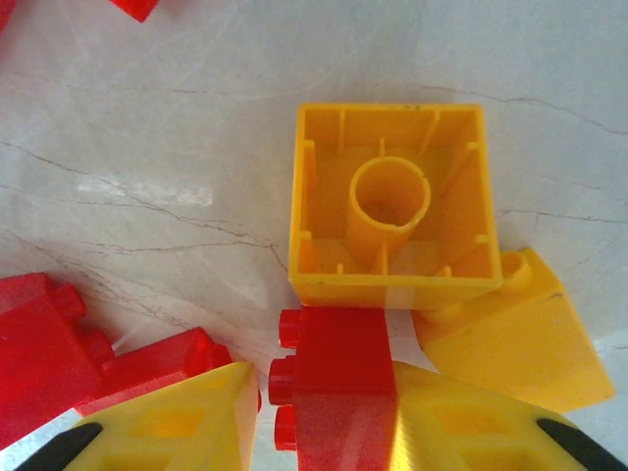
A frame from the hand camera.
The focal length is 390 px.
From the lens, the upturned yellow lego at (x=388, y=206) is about 2.9 in away.
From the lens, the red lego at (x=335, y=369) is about 2.8 in away.
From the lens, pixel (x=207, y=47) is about 2.8 in away.
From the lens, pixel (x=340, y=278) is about 2.4 in away.
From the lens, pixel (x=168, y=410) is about 2.7 in away.
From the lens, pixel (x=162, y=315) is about 4.1 in away.
